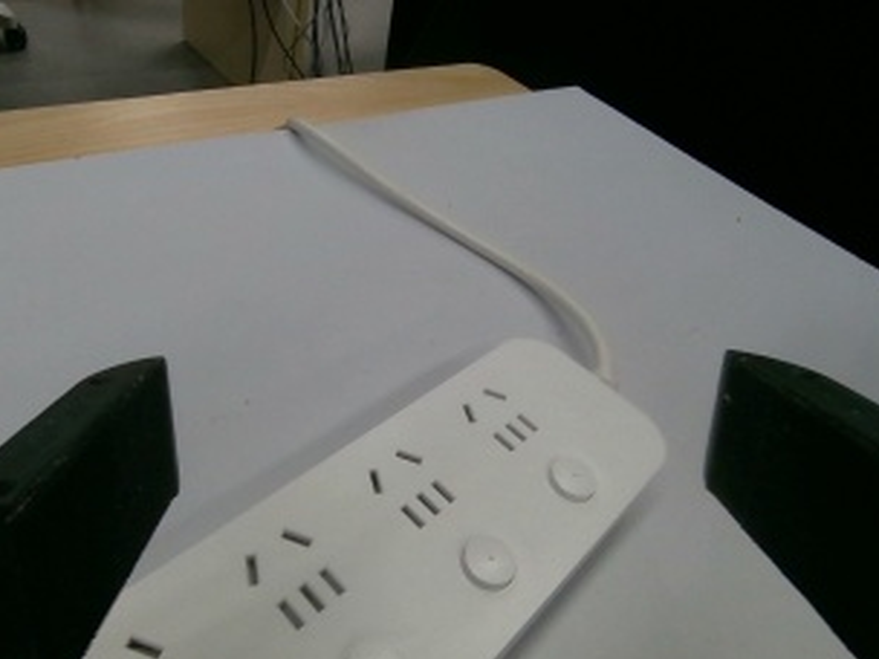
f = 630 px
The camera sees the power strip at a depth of 0.16 metres.
